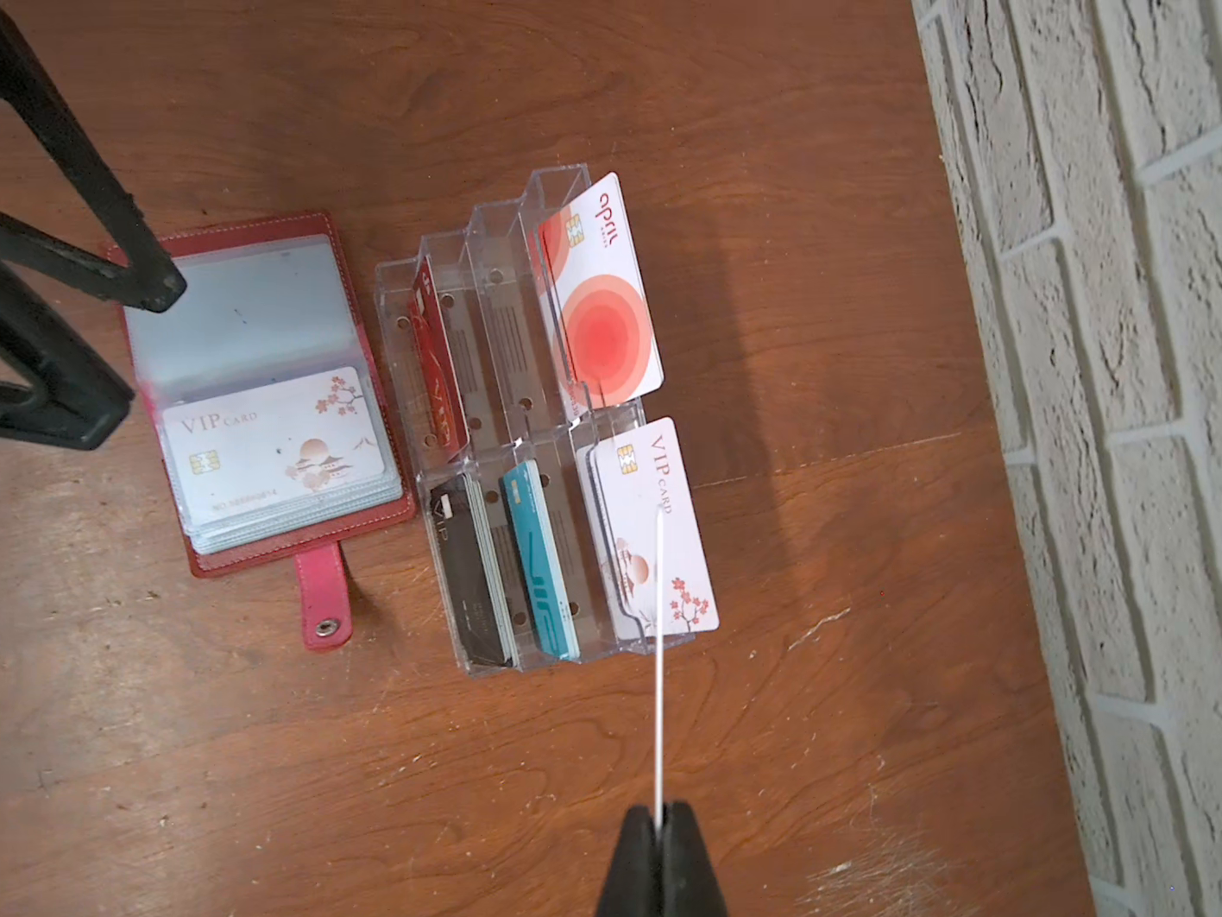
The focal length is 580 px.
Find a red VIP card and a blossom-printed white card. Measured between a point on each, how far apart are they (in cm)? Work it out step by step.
Red VIP card: pixel (424, 304), depth: about 29.7 cm
Blossom-printed white card: pixel (274, 444), depth: about 28.6 cm
Gap across the image: about 9.7 cm
Depth gap = 29.7 - 28.6 = 1.1 cm
Total distance = sqrt(gap across the image^2 + depth gap^2) = sqrt(9.7^2 + 1.1^2) = 9.8 cm
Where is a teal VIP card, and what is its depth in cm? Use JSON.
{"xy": [521, 483], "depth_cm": 27.3}
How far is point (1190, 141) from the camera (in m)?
0.315
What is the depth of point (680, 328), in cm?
36.9
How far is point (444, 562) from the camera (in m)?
0.310
